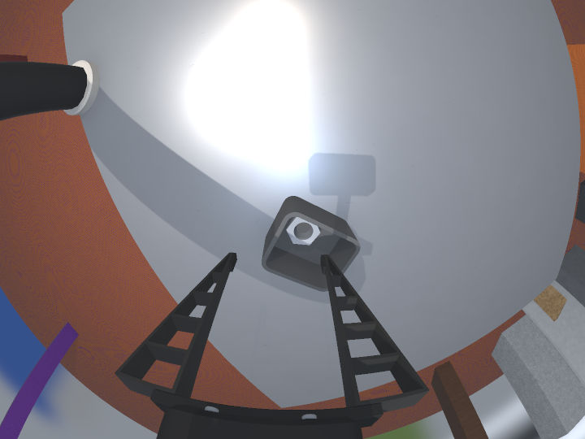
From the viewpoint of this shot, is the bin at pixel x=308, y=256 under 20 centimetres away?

No.

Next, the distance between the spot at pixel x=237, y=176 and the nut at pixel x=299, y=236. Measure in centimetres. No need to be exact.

11

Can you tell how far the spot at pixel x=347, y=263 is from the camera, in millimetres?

274

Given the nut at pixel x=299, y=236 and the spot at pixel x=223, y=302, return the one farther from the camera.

spot at pixel x=223, y=302

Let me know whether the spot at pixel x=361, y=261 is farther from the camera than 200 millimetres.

Yes.

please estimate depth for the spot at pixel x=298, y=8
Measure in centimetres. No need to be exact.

21

